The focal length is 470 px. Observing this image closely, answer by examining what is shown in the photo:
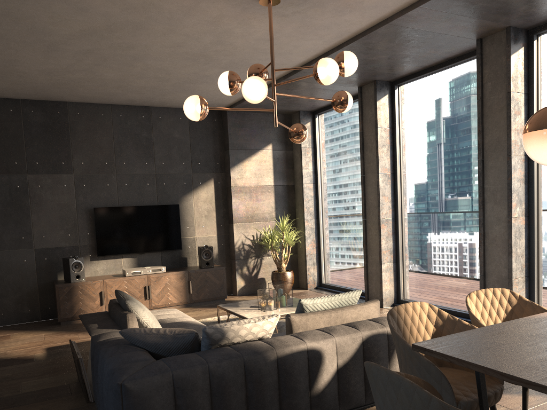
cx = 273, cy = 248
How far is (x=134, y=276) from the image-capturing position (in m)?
6.69

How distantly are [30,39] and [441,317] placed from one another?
4.24 m

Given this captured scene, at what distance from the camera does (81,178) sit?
678 centimetres

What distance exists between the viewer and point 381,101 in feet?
20.3

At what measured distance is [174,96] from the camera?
6678mm

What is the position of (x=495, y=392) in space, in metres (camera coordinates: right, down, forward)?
(1.08, 0.71, 2.30)

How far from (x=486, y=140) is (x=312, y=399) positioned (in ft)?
11.1

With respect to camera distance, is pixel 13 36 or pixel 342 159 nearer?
pixel 13 36

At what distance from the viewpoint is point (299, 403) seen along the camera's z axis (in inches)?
112

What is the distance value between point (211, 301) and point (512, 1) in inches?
209

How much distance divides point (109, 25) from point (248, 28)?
121 cm

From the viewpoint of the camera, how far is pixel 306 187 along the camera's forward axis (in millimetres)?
7937

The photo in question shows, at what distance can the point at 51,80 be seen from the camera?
5623mm

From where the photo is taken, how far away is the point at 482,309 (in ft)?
9.57

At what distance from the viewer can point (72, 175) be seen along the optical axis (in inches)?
265

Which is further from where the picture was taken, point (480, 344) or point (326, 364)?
point (326, 364)

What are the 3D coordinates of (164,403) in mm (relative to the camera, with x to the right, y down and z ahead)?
(-564, 805, 2447)

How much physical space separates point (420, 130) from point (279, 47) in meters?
2.16

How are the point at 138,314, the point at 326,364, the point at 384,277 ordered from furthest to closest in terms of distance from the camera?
1. the point at 384,277
2. the point at 138,314
3. the point at 326,364

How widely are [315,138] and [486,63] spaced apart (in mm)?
3491

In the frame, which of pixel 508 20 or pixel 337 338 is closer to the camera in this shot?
pixel 337 338

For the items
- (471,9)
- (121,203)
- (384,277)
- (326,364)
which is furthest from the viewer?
(121,203)

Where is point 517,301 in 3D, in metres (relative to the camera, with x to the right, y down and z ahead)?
(1.54, 0.34, 2.97)
